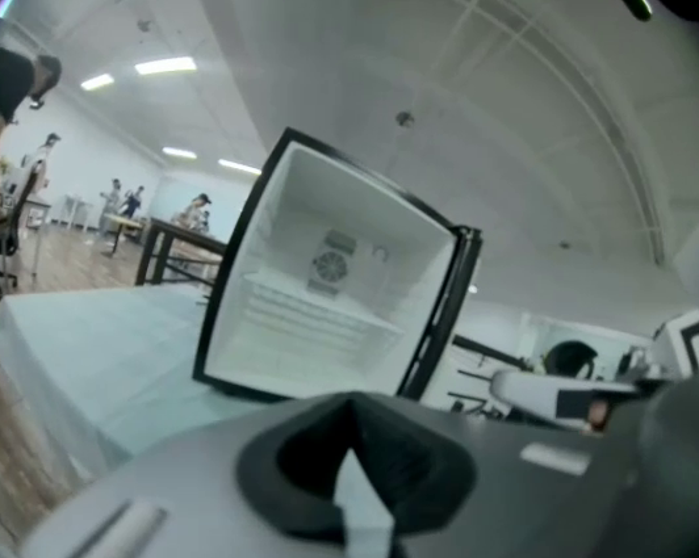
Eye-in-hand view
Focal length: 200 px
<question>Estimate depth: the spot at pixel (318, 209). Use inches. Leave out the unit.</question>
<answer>19.2</answer>
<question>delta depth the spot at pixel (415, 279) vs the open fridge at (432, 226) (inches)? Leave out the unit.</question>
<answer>3.0</answer>
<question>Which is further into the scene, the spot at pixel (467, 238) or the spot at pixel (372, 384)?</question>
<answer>spot at pixel (372, 384)</answer>
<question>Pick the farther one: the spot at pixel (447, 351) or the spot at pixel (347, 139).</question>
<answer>spot at pixel (347, 139)</answer>
